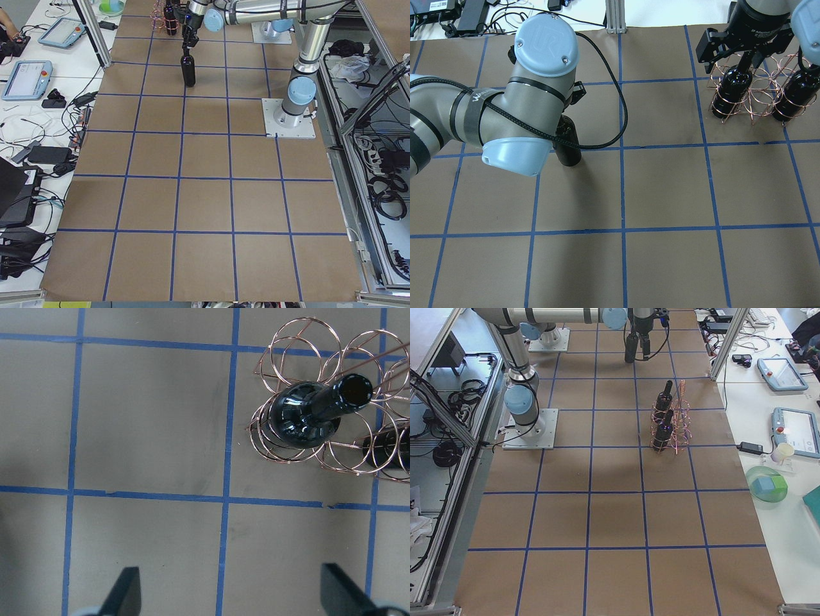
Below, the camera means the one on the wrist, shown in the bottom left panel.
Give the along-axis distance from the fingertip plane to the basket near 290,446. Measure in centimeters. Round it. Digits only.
17
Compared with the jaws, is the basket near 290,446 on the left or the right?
right
